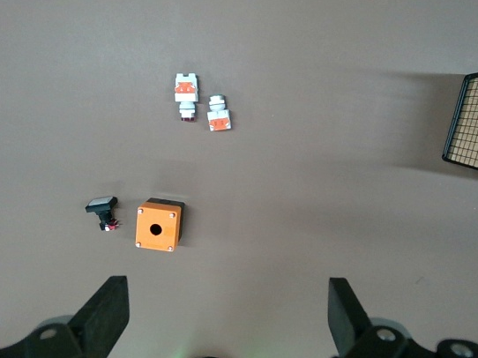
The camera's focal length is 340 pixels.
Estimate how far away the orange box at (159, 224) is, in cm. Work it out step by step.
Actual span ~ 7.8 cm
Endpoints: (137, 221), (180, 227)
Span in the image = sqrt((180 - 137)**2 + (227 - 221)**2) = 43 px
Distance from the camera = focal length * actual span / span in the image = 340 * 7.8 / 43 = 61.7 cm
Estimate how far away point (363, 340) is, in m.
0.104
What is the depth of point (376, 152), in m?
0.638
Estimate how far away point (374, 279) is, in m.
0.683
